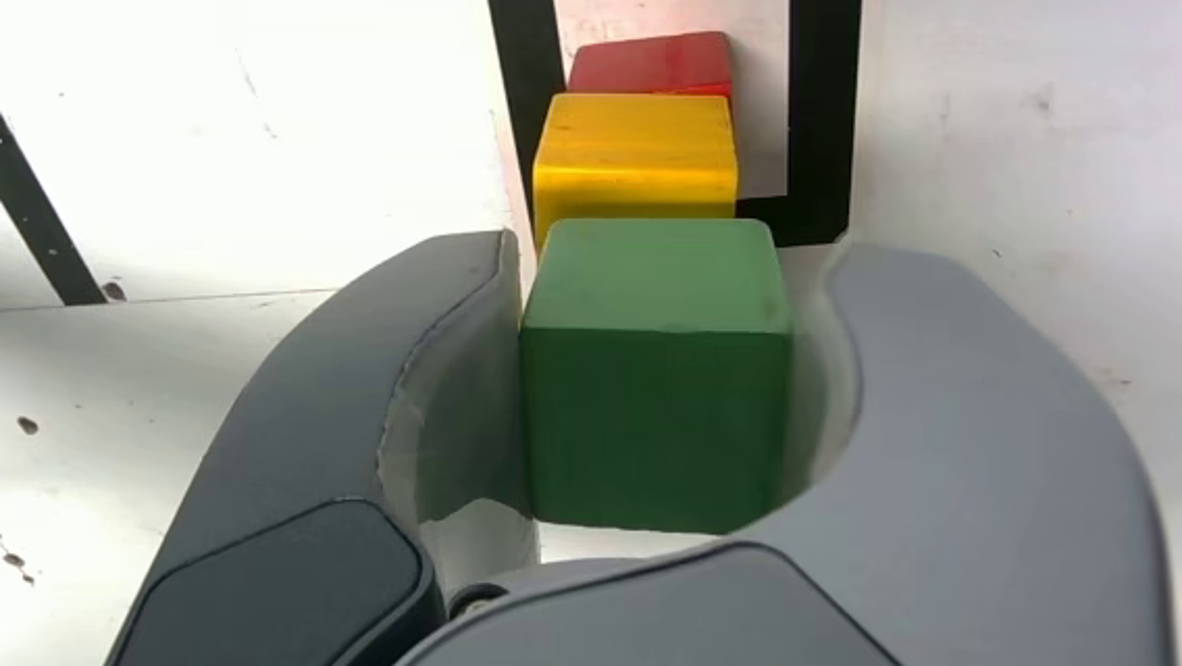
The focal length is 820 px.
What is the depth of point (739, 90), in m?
0.228
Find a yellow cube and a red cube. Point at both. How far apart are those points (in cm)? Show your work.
Yellow cube: at (621, 157), depth: about 15.9 cm
Red cube: at (689, 63), depth: about 20.5 cm
Offset in the image plane: about 4.0 cm
Depth offset = 20.5 - 15.9 = 4.6 cm
Straight-line distance = sqrt(offset in the image plane^2 + depth offset^2) = sqrt(4.0^2 + 4.6^2) = 6.1 cm
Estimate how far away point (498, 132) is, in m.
0.246
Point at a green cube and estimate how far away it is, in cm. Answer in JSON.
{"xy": [689, 448], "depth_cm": 11.7}
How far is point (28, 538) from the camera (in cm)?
41.6
